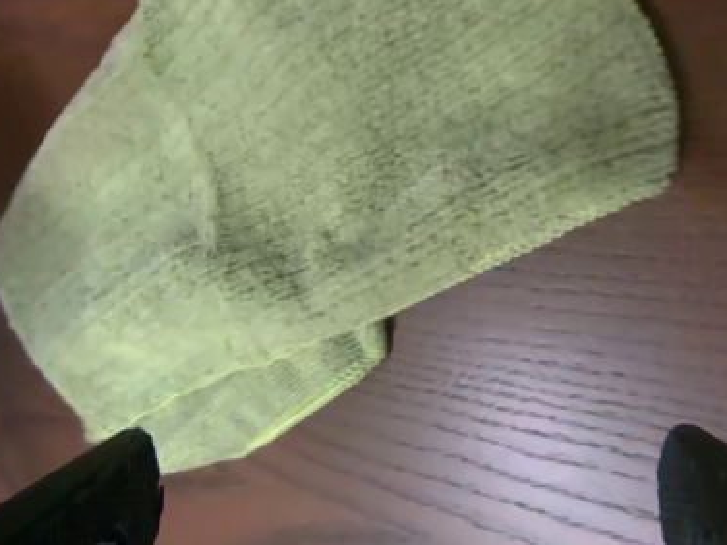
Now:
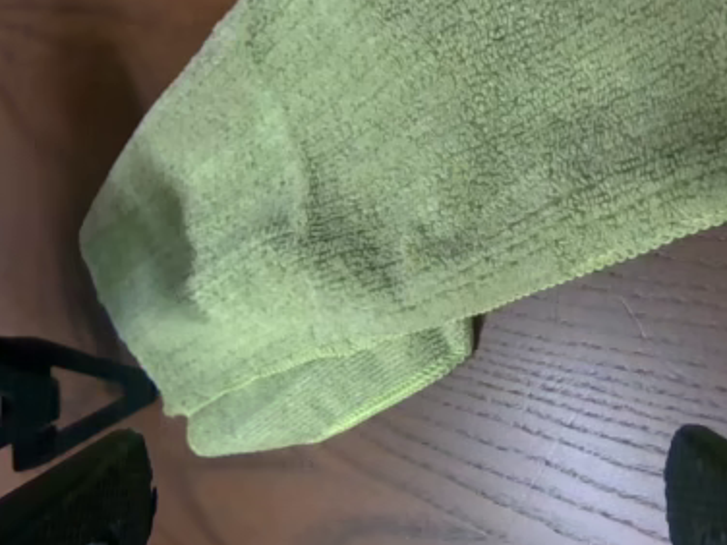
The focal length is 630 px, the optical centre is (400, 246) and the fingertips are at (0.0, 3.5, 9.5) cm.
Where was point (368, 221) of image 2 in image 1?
[275, 229]
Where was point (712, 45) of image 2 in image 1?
[587, 43]
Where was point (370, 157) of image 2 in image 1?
[274, 165]
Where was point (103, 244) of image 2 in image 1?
[11, 268]
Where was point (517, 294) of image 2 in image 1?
[422, 294]
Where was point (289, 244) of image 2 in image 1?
[198, 257]
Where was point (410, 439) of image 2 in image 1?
[330, 446]
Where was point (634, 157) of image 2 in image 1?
[521, 153]
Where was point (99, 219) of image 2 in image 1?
[6, 243]
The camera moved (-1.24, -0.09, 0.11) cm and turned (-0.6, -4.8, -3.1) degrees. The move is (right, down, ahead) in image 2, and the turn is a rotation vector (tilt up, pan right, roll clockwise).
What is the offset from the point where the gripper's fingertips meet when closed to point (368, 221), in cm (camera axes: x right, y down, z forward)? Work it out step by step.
Match in image 1: (275, 229)
Lens distortion: small
Without the rotation = (275, 229) rotated by (0.6, 4.8, 3.1) degrees = (330, 217)
Disparity in x = 330 - 368 = -38 px
Pixels from centre = 330 - 400 = -70 px
Depth = (focal length × move right - pixels from centre × move ahead) / disparity = (630 × (-1.24) - (-70) × 0.11) / (-38) = (-781.2 - (-7.7)) / (-38) = -773.5 / (-38) = 20.4 cm
Right of the camera = (x - centre x) × depth / focal length = (368 - 400) × 20.4 / 630 = -1.0 cm
Down from the camera = (y - centre y) × depth / focal length = (221 - 246) × 20.4 / 630 = -0.8 cm
Offset = (right, down, depth) - fingertips = (-1.0, -0.8, 20.4) - (0.0, 3.5, 9.5) = (-1.0, -4.3, 10.9) cm
If I closed now, would that point be between the fingertips? no
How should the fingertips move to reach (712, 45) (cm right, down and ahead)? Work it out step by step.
Match in image 1: (587, 43)
Lens distortion: small
Without the rotation = (587, 43) rotated by (0.6, 4.8, 3.1) degrees = (658, 42)
Disparity in x = 658 - 712 = -54 px
Pixels from centre = 658 - 400 = 258 px
Depth = (focal length × move right - pixels from centre × move ahead) / disparity = (630 × (-1.24) - 258 × 0.11) / (-54) = (-781.2 - 28.38) / (-54) = -809.58 / (-54) = 15.0 cm
Right of the camera = (x - centre x) × depth / focal length = (712 - 400) × 15.0 / 630 = 7.4 cm
Down from the camera = (y - centre y) × depth / focal length = (45 - 246) × 15.0 / 630 = -4.8 cm
Offset = (right, down, depth) - fingertips = (7.4, -4.8, 15.0) - (0.0, 3.5, 9.5) = (7.4, -8.3, 5.5) cm
If I closed now, would that point be between the fingertips? no
